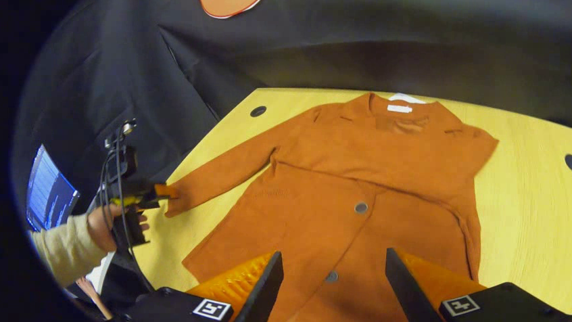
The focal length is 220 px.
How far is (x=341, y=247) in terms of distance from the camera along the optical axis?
279 mm

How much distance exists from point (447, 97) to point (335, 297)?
55.3cm

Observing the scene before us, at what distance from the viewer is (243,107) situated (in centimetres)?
74.6

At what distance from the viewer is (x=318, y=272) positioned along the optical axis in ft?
0.871

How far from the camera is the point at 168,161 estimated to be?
967 mm

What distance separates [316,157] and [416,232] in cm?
24.0

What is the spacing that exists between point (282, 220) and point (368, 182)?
162 mm

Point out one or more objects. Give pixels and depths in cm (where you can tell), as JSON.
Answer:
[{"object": "rust-orange knitted coat", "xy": [360, 210], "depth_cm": 30.7}, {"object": "pale wooden bench", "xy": [535, 210]}]

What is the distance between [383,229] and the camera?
276 millimetres

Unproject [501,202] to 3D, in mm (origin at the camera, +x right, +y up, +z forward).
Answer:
(340, -80, 213)

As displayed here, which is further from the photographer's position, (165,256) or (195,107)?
(195,107)

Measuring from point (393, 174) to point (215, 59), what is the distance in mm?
742

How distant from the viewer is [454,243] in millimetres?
212

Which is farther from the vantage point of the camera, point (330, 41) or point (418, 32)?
point (330, 41)

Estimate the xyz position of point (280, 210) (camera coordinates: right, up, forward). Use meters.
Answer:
(-0.012, -0.097, 0.369)

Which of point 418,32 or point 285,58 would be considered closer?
point 418,32

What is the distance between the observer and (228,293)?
0.090 meters

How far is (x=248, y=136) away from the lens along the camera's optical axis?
59.5 centimetres
